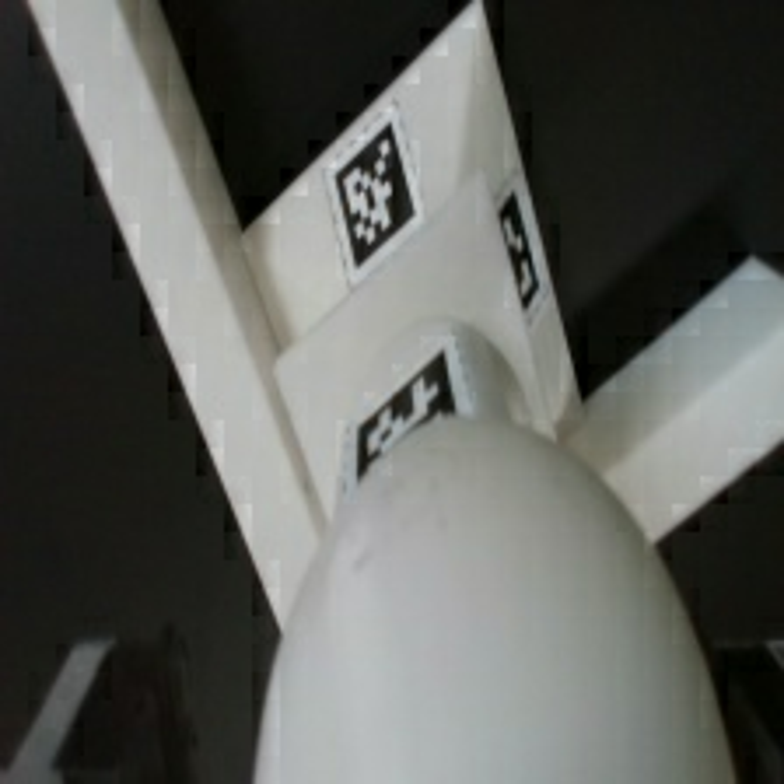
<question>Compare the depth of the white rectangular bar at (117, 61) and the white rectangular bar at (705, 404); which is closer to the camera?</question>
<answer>white rectangular bar at (117, 61)</answer>
